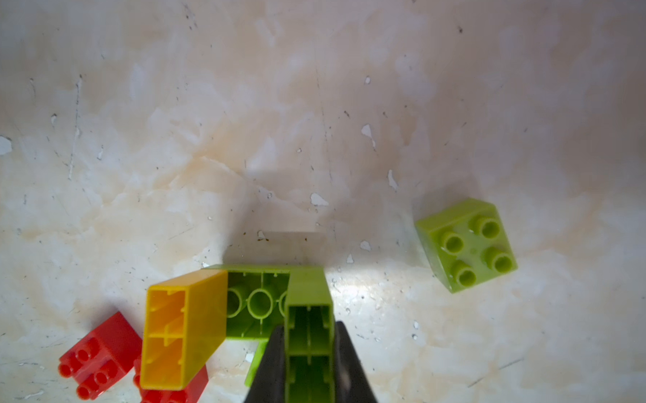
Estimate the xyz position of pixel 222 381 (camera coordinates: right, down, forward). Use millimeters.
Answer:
(-66, 109, 155)

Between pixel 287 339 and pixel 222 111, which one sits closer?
pixel 287 339

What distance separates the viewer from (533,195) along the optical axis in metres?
0.13

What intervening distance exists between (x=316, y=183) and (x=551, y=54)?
0.417ft

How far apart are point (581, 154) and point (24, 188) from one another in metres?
0.32

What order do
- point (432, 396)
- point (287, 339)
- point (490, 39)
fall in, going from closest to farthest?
point (287, 339) < point (490, 39) < point (432, 396)

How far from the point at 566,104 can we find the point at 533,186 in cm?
3.9

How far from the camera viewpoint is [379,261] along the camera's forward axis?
0.462 ft

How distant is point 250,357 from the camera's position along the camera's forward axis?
0.15 m

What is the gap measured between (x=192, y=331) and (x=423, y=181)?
4.93 inches

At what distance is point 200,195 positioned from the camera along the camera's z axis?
13.8 cm

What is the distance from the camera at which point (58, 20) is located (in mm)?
126

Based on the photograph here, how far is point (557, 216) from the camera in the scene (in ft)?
0.44

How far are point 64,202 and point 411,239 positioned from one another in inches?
8.36

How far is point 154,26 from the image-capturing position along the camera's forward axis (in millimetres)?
126

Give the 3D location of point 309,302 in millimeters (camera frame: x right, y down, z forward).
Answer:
(-5, 30, 77)

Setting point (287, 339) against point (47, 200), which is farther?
point (47, 200)

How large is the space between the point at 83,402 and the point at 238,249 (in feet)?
0.53

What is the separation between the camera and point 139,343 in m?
0.15

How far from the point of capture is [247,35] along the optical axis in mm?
125

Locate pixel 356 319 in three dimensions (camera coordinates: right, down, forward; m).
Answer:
(0.019, 0.065, 0.146)

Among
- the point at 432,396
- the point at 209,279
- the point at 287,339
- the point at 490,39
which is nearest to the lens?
the point at 287,339
